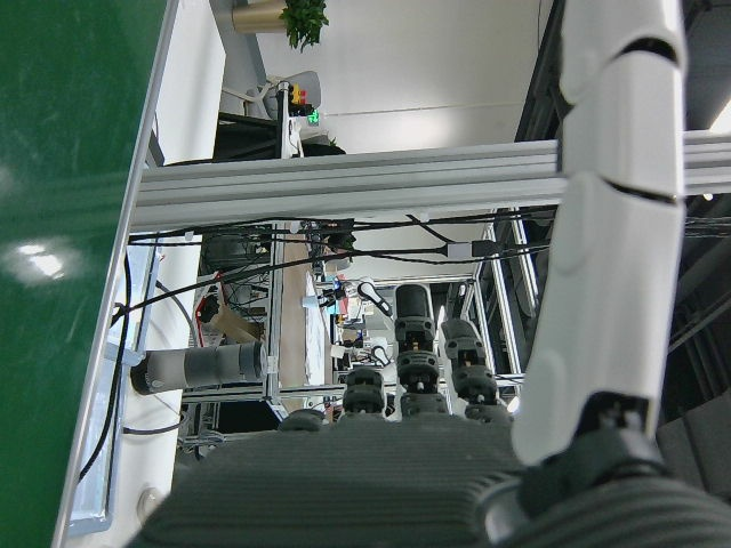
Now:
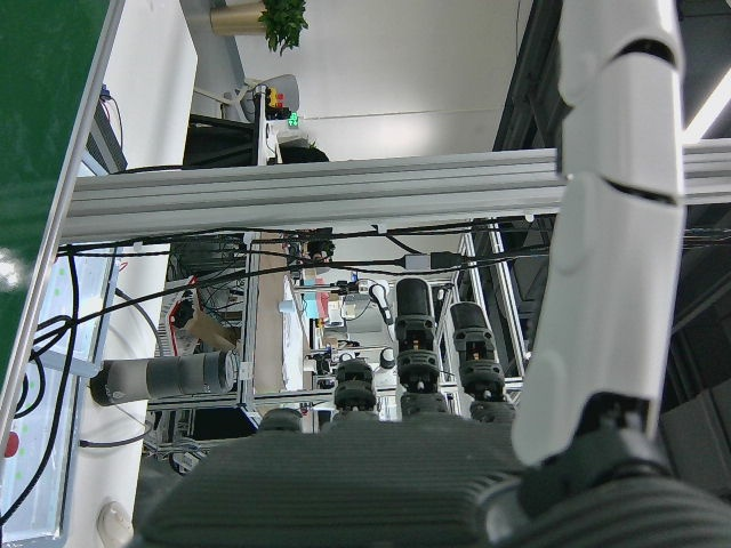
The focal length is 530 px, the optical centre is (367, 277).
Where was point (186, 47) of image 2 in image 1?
[215, 45]
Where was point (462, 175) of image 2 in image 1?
[502, 164]
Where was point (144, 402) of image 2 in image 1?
[179, 392]
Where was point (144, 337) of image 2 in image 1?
[178, 329]
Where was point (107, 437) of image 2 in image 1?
[147, 425]
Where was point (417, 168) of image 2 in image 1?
[458, 158]
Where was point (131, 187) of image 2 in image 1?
[183, 179]
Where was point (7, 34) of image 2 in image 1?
[88, 32]
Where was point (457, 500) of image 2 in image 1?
on the gripper
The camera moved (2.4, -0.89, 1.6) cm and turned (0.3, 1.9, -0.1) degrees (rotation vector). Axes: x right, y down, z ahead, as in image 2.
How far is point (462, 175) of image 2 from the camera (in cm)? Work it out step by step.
In image 1: (502, 164)
Lens distortion: small
Without the rotation = (502, 164) rotated by (-0.3, -1.9, 0.1) degrees = (483, 168)
Parallax in x = 483 − 462 = 21 px
Pixels from centre = 483 − 367 = 116 px
Depth = (focal length × move right − pixels from centre × move ahead) / parallax = (530 × 2.4 − 116 × 1.6) / 21 = (1272 − 185.6) / 21 = 1086.4 / 21 = 51.7 cm
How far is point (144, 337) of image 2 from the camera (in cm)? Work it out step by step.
In image 1: (178, 329)
Lens distortion: small
Without the rotation = (178, 329) rotated by (-0.3, -1.9, 0.1) degrees = (158, 332)
Parallax in x = 158 − 144 = 14 px
Pixels from centre = 158 − 367 = -209 px
Depth = (focal length × move right − pixels from centre × move ahead) / parallax = (530 × 2.4 − (-209) × 1.6) / 14 = (1272 − (-334.4)) / 14 = 1606.4 / 14 = 114.7 cm
